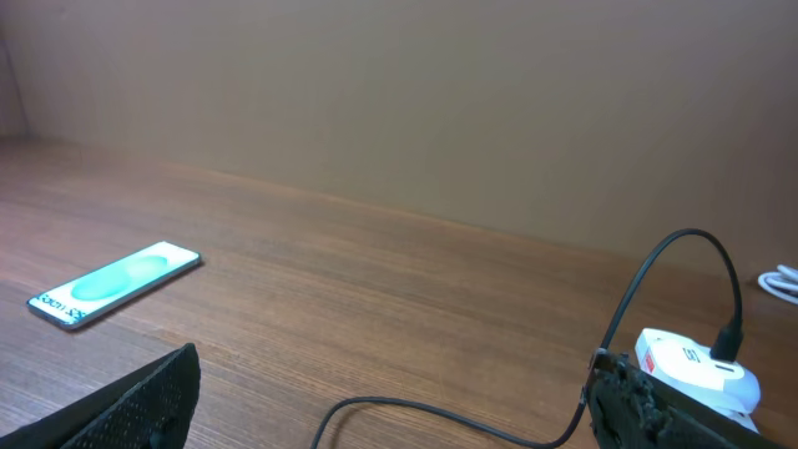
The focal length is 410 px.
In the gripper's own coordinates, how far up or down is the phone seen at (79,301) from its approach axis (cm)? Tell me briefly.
Go 15 cm down.

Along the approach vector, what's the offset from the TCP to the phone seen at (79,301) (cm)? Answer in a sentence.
The approach depth from the fingertips to the phone is about 23 cm.

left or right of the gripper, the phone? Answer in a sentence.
Horizontally, the phone is offset from the gripper to the left.

